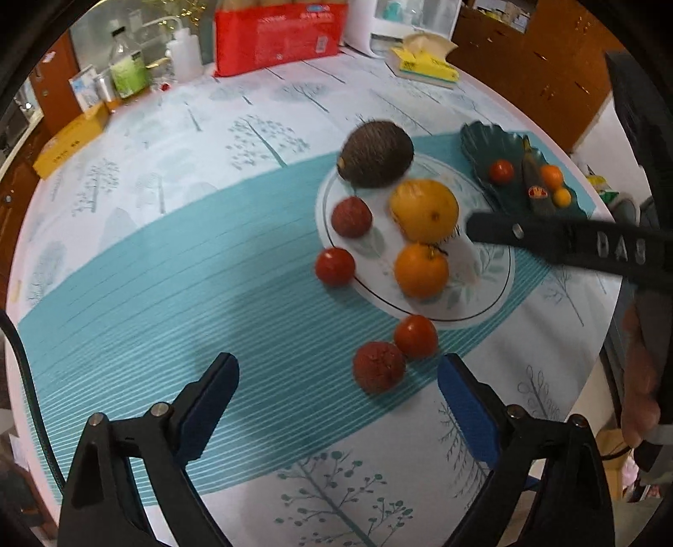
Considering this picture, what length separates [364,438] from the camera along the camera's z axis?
5.66 inches

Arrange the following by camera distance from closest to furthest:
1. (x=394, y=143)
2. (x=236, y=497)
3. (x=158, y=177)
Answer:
1. (x=236, y=497)
2. (x=394, y=143)
3. (x=158, y=177)

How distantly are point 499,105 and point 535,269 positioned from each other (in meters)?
0.492

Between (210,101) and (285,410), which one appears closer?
(285,410)

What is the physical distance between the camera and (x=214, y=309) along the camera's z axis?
6.63 inches

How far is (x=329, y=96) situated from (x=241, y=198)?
233 millimetres

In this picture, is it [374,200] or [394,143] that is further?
[374,200]

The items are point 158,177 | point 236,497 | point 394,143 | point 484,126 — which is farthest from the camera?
point 484,126

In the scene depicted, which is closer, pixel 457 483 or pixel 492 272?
pixel 457 483

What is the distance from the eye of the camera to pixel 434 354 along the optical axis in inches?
6.73

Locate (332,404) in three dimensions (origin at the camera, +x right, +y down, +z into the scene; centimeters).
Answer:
(-0.1, 7.6, 15.1)

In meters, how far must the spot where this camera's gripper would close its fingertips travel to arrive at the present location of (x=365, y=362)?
0.024

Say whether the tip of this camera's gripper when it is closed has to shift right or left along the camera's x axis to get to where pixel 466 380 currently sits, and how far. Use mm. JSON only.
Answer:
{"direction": "right", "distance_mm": 51}

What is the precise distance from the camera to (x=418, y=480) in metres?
0.132

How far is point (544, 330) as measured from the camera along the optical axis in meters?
0.187

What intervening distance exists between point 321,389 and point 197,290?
0.113 m

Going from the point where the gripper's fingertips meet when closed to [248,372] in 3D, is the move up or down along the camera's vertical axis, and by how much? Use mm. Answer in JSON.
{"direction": "down", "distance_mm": 22}

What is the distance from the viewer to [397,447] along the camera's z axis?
142 mm

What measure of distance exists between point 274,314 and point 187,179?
0.174m

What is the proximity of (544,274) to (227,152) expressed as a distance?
37.0 cm

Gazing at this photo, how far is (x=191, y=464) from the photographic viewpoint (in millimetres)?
122

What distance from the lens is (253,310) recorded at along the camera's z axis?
17.1 cm

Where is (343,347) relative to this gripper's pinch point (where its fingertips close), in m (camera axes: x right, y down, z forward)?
(0.006, 0.007, 0.037)

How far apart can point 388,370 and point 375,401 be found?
0.104 ft

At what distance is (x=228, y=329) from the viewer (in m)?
0.164

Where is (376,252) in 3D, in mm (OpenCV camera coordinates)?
(32, -25, 199)

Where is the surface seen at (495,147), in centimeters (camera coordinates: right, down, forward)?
(23.8, -20.4, 28.8)
